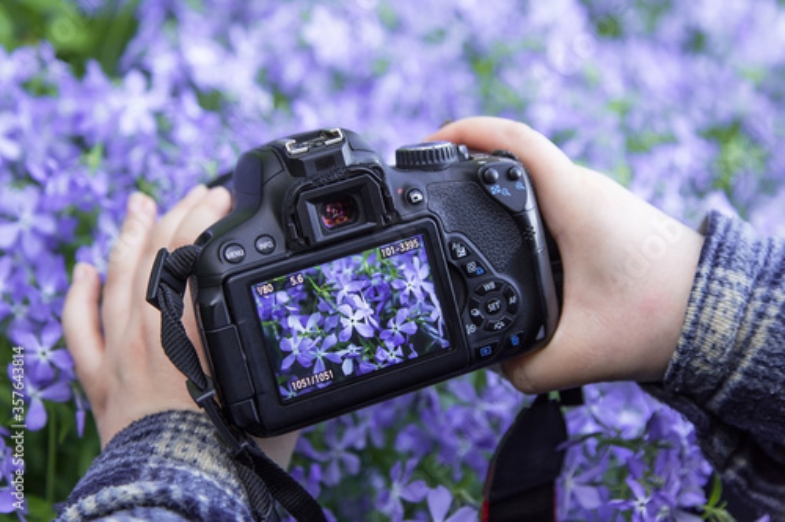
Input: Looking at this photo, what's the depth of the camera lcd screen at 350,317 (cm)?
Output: 49.0
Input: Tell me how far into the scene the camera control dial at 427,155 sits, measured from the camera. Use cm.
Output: 51.0
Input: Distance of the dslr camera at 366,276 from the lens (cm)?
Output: 49.1
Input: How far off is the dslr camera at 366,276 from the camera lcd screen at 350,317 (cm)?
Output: 1.6
